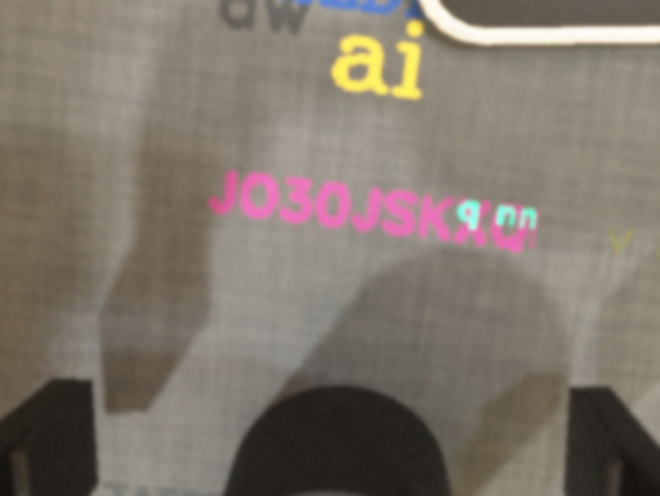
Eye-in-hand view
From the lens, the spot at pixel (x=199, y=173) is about 0.153 metres away.
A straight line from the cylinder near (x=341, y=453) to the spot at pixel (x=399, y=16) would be 0.069 metres long.
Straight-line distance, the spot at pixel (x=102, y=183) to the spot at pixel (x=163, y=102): 0.017 metres.
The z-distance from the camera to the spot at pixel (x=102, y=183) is 0.154 metres.
